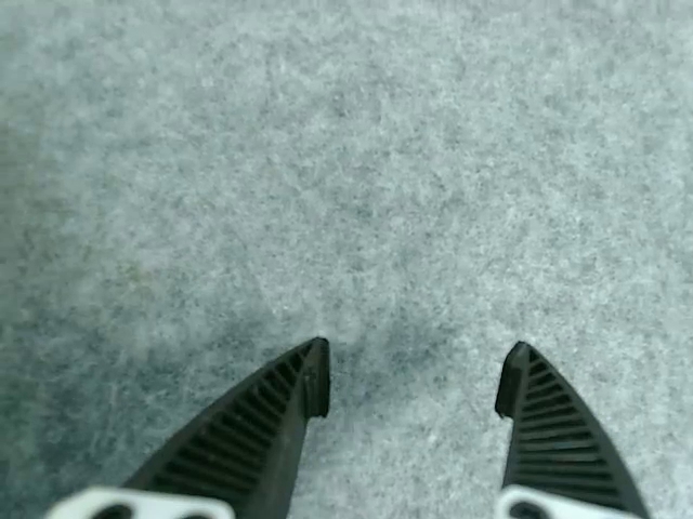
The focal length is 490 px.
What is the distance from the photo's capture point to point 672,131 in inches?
7.12

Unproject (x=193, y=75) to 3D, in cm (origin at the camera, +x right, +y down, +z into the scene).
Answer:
(-5.2, -5.8, 15.3)

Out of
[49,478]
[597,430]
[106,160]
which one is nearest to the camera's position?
[597,430]

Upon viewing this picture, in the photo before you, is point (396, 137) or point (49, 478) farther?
point (396, 137)

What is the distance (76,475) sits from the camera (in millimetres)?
120

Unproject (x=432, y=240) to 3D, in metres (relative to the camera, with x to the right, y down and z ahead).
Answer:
(0.023, -0.006, 0.151)

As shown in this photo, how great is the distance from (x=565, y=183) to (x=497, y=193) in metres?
0.026

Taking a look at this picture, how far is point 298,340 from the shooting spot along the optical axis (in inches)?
5.43

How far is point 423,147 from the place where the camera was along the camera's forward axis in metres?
0.159

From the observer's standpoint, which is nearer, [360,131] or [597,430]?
[597,430]

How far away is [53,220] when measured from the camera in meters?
0.135

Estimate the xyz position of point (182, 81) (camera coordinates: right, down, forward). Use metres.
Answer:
(-0.055, -0.055, 0.152)

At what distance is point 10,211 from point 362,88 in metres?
0.109

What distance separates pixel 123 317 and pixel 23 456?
0.131ft

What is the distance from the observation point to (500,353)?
14.7 centimetres

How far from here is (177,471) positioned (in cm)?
8.1

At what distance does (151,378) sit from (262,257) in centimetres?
4.4

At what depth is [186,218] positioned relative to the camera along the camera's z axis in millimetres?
141

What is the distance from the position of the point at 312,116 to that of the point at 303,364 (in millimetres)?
83

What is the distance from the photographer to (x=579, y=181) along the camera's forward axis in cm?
16.7

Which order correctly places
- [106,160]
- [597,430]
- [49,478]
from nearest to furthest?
1. [597,430]
2. [49,478]
3. [106,160]

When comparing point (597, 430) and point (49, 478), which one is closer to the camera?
point (597, 430)

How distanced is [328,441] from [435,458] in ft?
0.100
